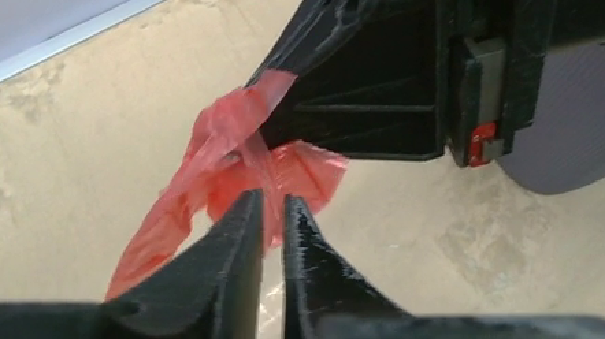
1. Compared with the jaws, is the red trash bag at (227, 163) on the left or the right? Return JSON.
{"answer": "left"}
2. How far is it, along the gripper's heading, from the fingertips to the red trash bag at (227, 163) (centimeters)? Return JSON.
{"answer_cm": 3.3}
